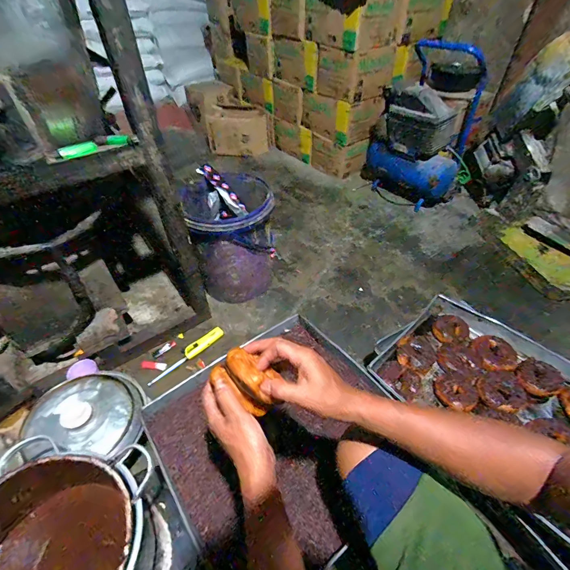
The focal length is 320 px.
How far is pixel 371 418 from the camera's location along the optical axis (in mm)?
381

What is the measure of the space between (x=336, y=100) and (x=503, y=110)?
0.813 m

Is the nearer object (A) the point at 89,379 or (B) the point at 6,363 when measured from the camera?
(A) the point at 89,379

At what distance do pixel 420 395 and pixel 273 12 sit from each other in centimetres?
209.4

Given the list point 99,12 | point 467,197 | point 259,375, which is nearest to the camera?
point 259,375

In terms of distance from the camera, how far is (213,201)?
105.6cm

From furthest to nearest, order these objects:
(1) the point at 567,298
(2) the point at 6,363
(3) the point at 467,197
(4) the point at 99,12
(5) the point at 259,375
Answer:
1. (3) the point at 467,197
2. (1) the point at 567,298
3. (2) the point at 6,363
4. (4) the point at 99,12
5. (5) the point at 259,375

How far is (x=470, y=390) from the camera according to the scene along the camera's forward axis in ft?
2.549

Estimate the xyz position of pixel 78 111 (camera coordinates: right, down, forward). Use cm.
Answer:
(-44.7, -37.5, 68.7)

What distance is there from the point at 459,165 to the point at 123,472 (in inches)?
71.71

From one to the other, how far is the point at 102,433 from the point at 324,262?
3.241ft

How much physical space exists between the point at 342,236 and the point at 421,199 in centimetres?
49.2

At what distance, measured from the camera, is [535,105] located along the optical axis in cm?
125.5

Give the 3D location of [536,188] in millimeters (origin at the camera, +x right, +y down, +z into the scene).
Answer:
(1111, -429, 1408)

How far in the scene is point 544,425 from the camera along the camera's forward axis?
0.715m

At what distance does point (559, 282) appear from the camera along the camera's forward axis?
1213 mm

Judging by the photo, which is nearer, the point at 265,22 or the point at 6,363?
the point at 6,363

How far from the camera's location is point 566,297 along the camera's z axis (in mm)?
1215

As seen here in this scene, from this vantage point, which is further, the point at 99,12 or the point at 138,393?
the point at 138,393

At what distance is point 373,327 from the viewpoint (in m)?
1.131

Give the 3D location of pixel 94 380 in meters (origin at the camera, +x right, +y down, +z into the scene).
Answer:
(-0.473, 0.237, 0.791)

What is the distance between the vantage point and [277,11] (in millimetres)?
1748

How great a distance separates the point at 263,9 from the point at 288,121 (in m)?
0.591
